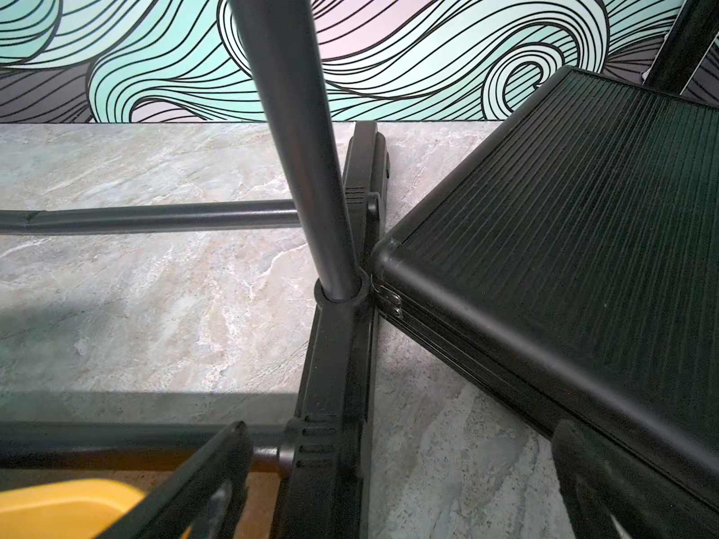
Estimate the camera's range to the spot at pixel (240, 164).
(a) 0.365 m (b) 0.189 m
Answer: (a)
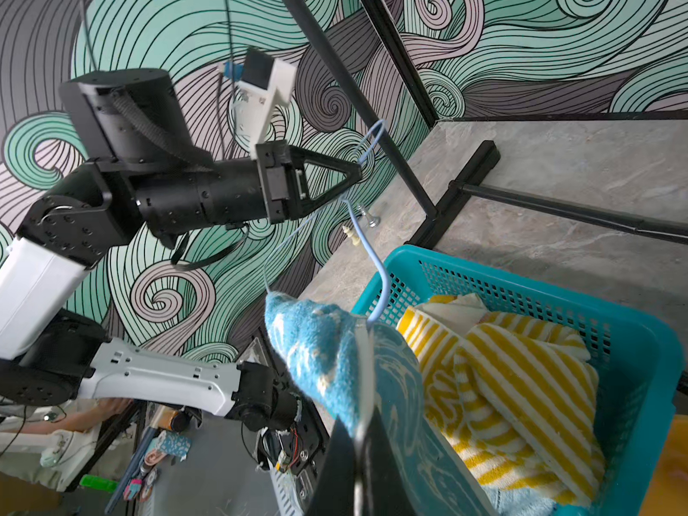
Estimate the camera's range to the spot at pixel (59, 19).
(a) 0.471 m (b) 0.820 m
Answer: (a)
